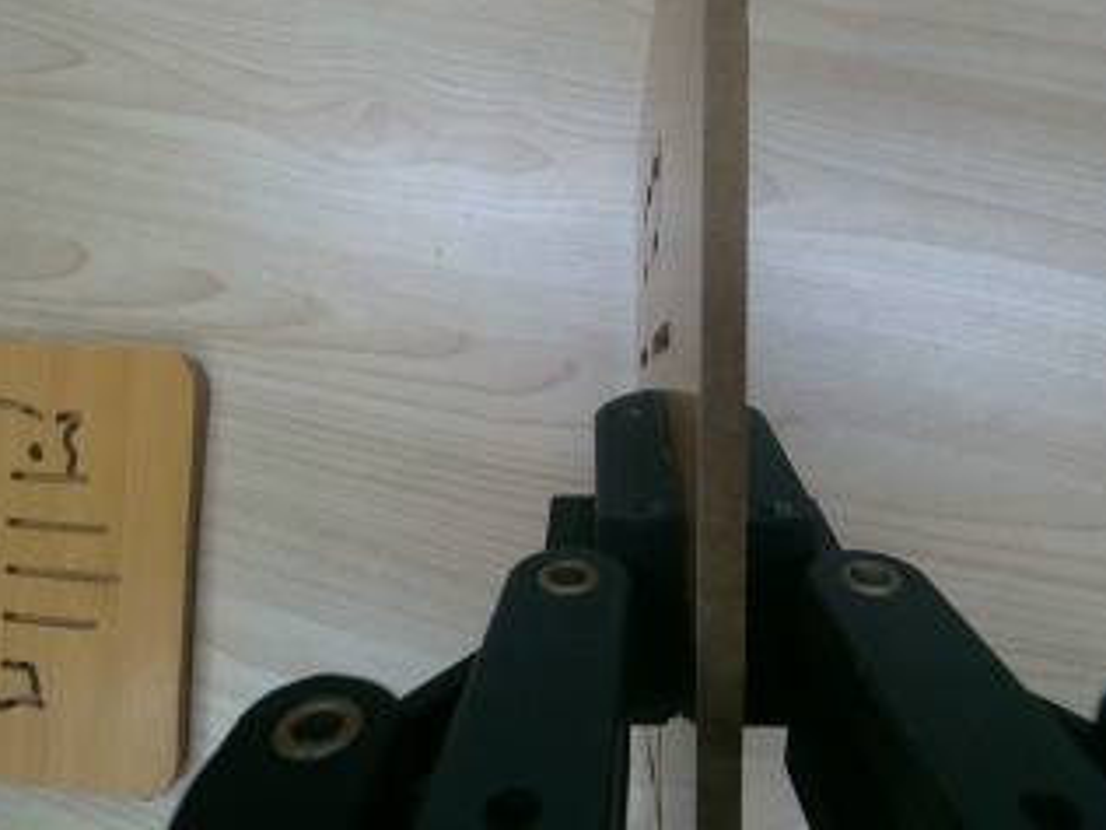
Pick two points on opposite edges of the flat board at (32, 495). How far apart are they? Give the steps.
Real size ~ 13.9 cm
Edges: (16, 780), (41, 339)
Size in the image = sqrt((41 - 16)**2 + (780 - 339)**2) = 442 px
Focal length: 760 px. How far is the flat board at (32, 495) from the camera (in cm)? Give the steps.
Distance from the camera = focal length * real size / size in the image = 760 * 13.9 / 442 = 23.9 cm
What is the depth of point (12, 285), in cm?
25.0
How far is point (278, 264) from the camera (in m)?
0.237
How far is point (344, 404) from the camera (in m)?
0.233
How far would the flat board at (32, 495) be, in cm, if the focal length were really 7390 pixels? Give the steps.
Distance from the camera = focal length * real size / size in the image = 7390 * 13.9 / 442 = 232.4 cm
